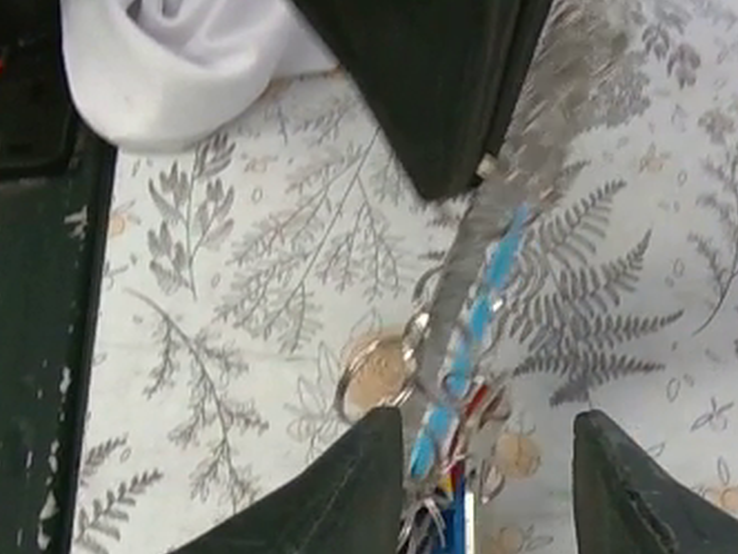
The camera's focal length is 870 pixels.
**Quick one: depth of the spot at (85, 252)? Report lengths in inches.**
Around 14.8 in.

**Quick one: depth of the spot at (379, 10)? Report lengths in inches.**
Around 6.4 in.

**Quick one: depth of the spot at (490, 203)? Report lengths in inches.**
Around 7.7 in.

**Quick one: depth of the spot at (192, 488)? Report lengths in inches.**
Around 12.2 in.

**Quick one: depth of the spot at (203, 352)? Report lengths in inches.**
Around 13.5 in.

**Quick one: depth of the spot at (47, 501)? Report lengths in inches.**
Around 12.2 in.

